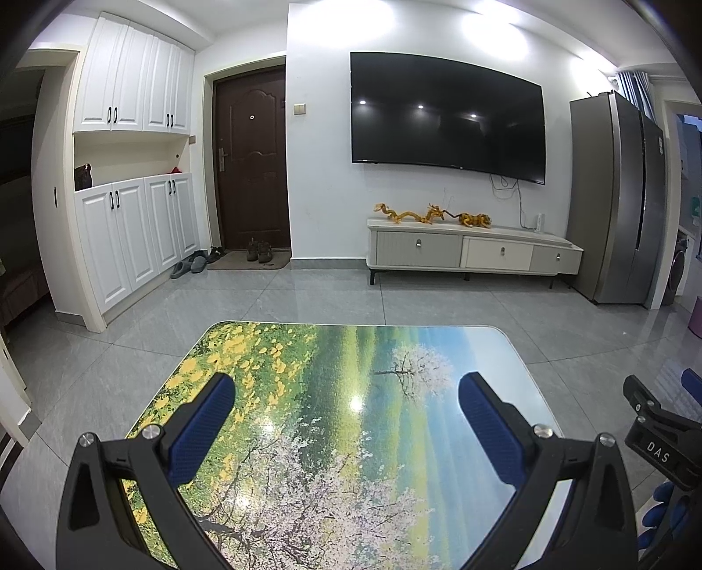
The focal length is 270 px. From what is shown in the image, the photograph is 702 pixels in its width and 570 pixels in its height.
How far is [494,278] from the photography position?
198.0cm

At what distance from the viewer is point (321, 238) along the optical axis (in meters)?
2.06

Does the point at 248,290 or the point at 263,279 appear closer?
the point at 248,290

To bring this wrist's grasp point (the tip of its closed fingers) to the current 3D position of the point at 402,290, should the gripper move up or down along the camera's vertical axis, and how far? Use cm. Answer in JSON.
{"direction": "up", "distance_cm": 7.1}

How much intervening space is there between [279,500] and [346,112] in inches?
82.07

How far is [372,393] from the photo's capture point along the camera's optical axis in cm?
35.5

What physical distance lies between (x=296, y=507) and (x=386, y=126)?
198.3 cm

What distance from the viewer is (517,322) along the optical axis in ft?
4.49

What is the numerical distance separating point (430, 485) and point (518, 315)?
157.0cm

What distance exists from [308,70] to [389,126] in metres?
0.80

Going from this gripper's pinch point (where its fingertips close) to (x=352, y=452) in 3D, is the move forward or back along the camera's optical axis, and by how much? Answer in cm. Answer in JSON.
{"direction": "forward", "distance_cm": 13.8}

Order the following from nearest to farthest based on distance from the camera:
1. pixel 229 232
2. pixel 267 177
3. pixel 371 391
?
pixel 371 391 < pixel 267 177 < pixel 229 232

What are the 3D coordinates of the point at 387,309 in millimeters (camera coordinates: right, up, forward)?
(232, -83, 1547)

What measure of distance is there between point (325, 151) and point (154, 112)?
1.60m

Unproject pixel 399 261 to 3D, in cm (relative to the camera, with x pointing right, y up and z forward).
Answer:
(35.0, 22.5, 178.5)

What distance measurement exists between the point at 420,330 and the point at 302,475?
33.6cm

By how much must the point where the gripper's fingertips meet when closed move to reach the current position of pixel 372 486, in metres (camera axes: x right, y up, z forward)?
(0.026, -0.162, 0.096)

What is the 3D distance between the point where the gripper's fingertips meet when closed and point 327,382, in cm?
26.4

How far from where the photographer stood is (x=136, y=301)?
1637 mm

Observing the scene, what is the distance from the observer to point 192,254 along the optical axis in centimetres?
240.1

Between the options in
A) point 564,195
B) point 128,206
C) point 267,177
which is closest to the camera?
point 128,206

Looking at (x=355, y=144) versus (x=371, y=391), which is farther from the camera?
(x=355, y=144)

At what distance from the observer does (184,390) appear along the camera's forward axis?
13.54 inches

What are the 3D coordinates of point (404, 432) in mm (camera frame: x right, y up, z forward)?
(69, -165, 290)

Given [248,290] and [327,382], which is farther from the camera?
[248,290]

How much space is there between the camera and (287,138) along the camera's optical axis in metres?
1.74

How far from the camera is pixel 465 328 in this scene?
487 mm
